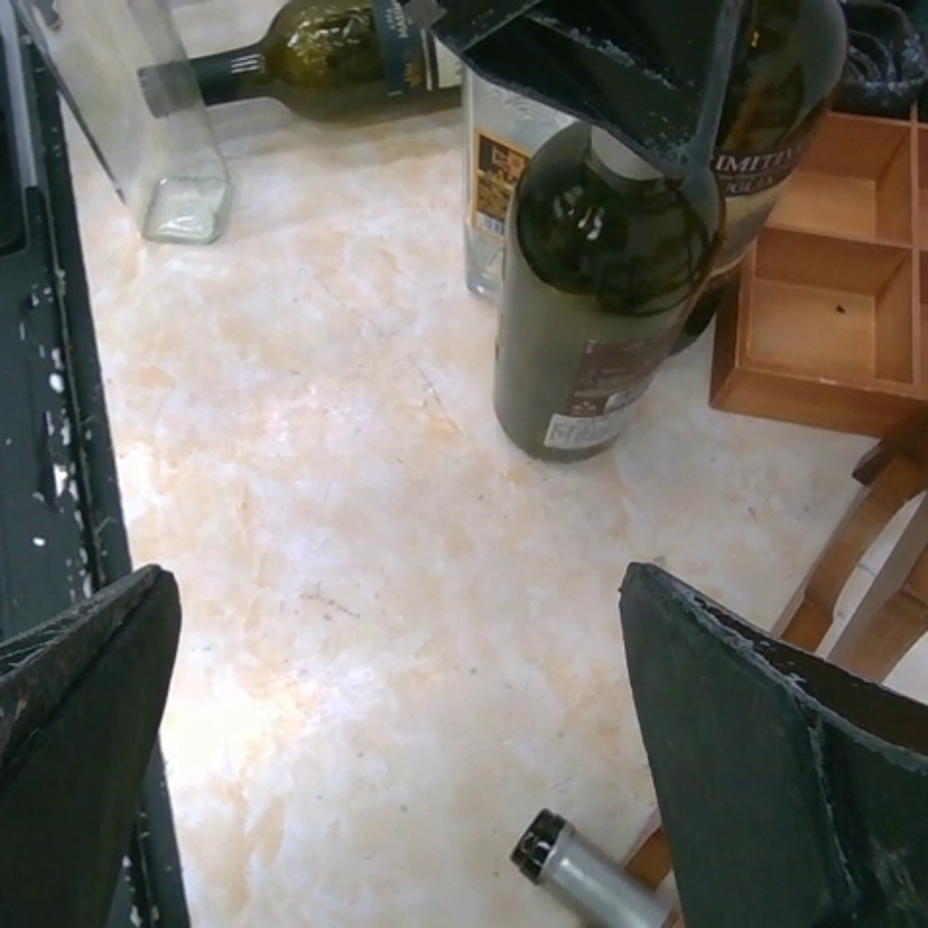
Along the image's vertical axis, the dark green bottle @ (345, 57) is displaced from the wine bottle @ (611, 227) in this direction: up.
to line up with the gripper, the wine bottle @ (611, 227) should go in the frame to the left.
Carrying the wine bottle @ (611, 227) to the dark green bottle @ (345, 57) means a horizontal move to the left in the frame.
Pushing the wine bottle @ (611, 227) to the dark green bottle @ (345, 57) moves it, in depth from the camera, farther
